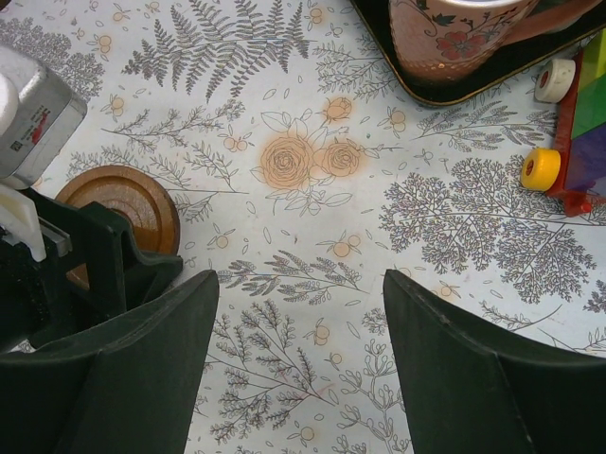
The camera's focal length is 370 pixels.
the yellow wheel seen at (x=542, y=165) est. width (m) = 0.02
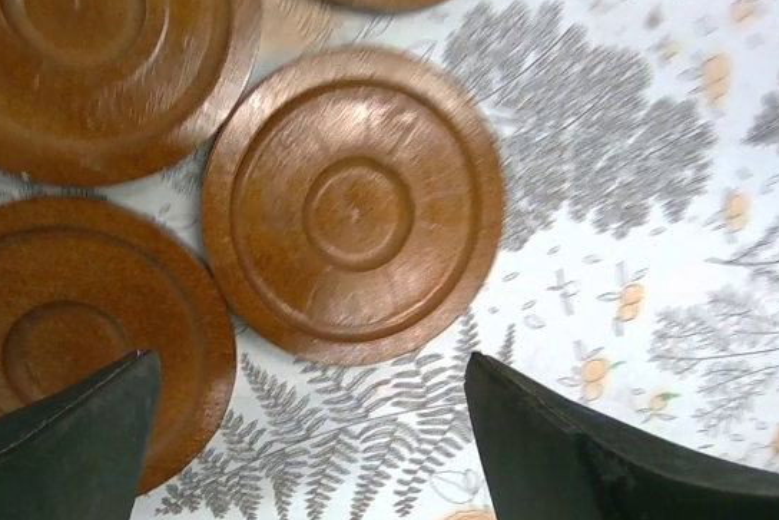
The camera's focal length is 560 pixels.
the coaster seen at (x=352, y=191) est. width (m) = 0.11
